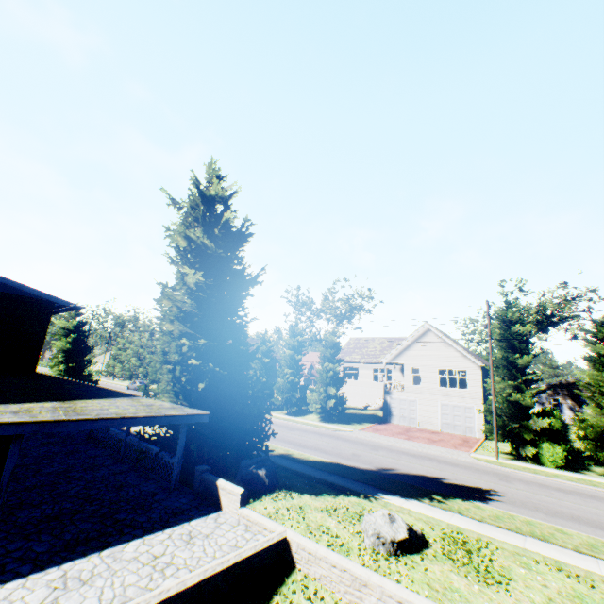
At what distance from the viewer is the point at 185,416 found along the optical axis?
1194 cm

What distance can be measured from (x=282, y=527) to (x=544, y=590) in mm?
7050

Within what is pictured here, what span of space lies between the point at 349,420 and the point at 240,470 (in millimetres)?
22658

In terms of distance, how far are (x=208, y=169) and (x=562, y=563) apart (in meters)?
19.8

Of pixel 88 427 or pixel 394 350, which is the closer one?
pixel 88 427

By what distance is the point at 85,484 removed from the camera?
38.5ft

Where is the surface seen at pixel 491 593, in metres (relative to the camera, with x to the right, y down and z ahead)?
(4.80, 7.38, 7.66)

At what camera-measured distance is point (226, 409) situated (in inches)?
626

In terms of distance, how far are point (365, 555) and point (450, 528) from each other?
386 cm

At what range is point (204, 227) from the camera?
14.6 m

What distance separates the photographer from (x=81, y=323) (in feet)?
102

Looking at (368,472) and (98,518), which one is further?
(368,472)

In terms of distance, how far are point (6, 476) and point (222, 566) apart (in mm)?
6574

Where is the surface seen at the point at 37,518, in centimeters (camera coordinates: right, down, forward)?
(-792, 648, 903)

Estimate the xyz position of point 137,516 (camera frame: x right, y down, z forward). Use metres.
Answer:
(-5.25, 6.85, 9.63)

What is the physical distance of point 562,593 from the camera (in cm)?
785

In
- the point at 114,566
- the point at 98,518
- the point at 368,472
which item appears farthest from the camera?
the point at 368,472

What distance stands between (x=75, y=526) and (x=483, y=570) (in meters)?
11.8

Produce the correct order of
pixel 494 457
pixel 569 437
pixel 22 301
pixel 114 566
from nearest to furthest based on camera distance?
pixel 114 566 < pixel 22 301 < pixel 494 457 < pixel 569 437

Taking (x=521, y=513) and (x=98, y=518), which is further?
(x=521, y=513)

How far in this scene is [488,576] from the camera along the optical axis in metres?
8.21

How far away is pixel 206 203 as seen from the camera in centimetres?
1523

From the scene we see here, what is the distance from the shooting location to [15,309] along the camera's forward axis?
12.1 m
